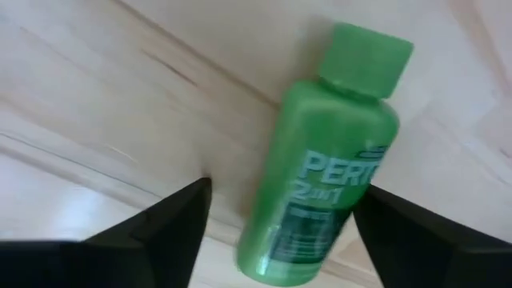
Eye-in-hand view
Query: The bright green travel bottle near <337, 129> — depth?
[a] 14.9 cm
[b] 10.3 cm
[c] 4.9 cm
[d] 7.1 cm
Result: [d]
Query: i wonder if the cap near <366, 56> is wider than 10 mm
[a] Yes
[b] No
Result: [a]
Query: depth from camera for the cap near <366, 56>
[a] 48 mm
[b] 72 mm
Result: [b]
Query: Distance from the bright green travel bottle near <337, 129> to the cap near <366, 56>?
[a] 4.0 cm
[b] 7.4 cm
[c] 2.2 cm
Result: [c]
